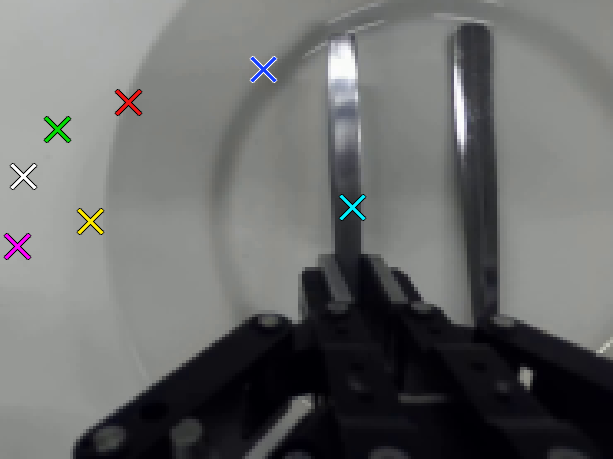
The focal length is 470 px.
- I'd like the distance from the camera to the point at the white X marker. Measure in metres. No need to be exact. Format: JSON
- {"value_m": 0.20}
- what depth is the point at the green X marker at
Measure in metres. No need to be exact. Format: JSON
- {"value_m": 0.21}
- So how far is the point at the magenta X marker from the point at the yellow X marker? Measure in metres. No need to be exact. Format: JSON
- {"value_m": 0.04}
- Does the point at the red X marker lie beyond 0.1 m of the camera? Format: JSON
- {"value": true}
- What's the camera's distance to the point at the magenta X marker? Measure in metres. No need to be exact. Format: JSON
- {"value_m": 0.20}
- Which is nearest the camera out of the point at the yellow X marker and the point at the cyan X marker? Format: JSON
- {"value": "point at the cyan X marker"}
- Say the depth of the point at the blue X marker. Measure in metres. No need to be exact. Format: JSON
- {"value_m": 0.20}
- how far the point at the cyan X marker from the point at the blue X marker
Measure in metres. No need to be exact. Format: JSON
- {"value_m": 0.07}
